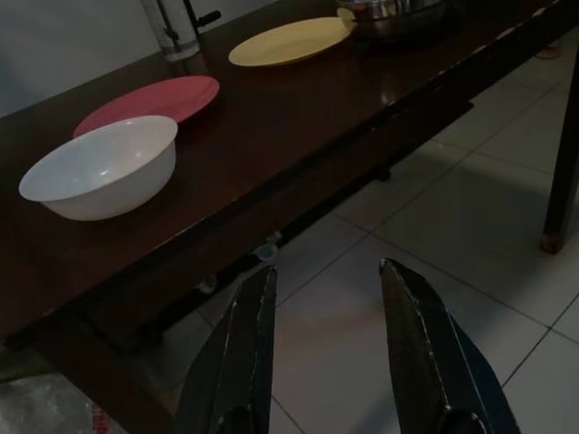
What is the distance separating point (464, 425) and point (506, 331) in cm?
97.8

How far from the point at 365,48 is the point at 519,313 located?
2.335ft

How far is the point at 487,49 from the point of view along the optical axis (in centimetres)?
48.7

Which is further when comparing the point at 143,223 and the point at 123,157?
the point at 123,157

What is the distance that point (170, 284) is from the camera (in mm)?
354

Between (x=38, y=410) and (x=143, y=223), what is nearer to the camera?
(x=143, y=223)

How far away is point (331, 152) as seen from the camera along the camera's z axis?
0.40 metres

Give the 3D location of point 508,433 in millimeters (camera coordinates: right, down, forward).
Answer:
(34, 34, 63)

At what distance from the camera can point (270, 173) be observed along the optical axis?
374 mm

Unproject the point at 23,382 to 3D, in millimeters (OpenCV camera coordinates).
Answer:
(-492, 306, 761)

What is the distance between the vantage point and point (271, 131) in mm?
446

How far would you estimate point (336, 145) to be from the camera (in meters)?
0.40

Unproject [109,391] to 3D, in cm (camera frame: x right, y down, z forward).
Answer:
(-16.0, 15.6, 36.6)

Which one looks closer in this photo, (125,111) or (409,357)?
(409,357)

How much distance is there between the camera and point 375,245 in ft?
3.99

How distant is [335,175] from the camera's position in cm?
42.5

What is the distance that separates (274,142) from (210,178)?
0.248ft

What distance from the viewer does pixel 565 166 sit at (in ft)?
2.92

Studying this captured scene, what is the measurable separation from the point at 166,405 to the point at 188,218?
20.5 cm

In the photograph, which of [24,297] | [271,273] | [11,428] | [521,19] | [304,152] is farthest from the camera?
[11,428]

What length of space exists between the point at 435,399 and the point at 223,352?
0.04 m

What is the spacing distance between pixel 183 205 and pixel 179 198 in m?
0.01

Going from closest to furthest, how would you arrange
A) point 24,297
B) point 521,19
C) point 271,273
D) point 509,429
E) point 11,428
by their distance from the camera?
point 509,429, point 271,273, point 24,297, point 521,19, point 11,428
